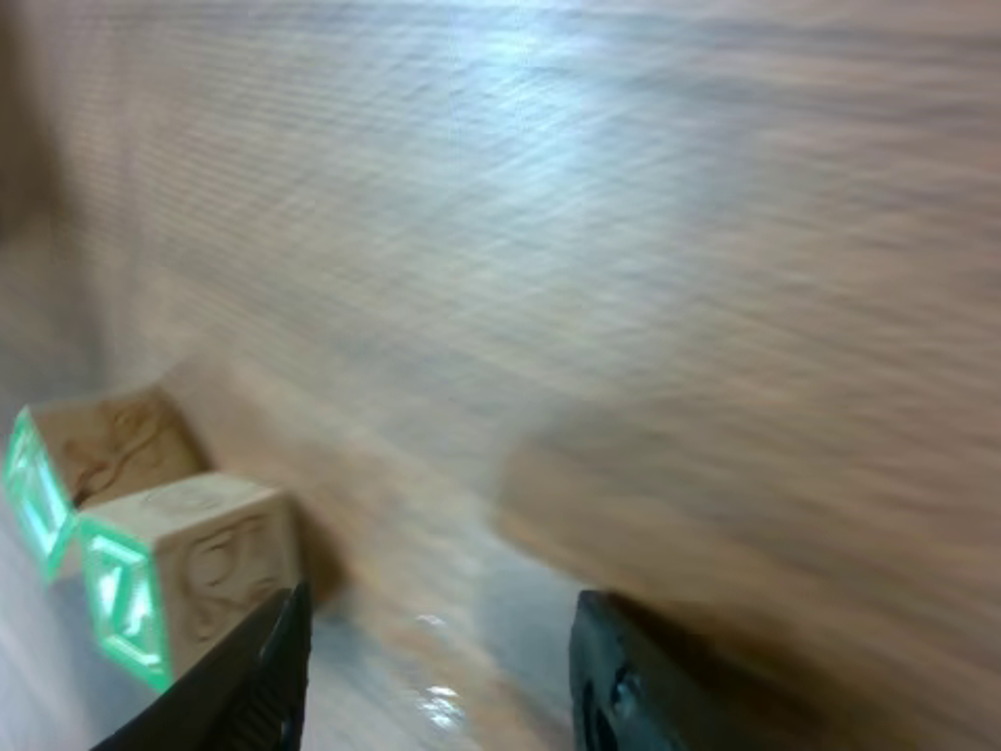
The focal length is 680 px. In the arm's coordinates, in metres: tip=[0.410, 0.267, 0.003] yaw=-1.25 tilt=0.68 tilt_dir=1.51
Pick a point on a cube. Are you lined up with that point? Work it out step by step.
Cube: pixel (186, 543)
Going straight down, the gripper lands at: (495, 582)
Error right in the picture ~ -0.048 m
Error up in the picture ~ 0.000 m
Picture right, in the arm's axes = (cos(yaw), sin(yaw)) = (cos(-1.25), sin(-1.25)) = (0.315, -0.949)
Picture up, in the arm's axes = (-sin(yaw), cos(yaw)) = (0.949, 0.315)
Move = error right * picture right + error up * picture up = -0.048 * (0.315, -0.949) + 0.000 * (0.949, 0.315) = (-0.015, 0.046) m
Goal = tip + move = (0.410, 0.267) + (-0.015, 0.046) = (0.395, 0.313) m
Distance to move = sqrt((-0.015)**2 + 0.046**2) = 0.048 m
Lined up (within 0.02 m)? 0.048 >= 0.02, so no
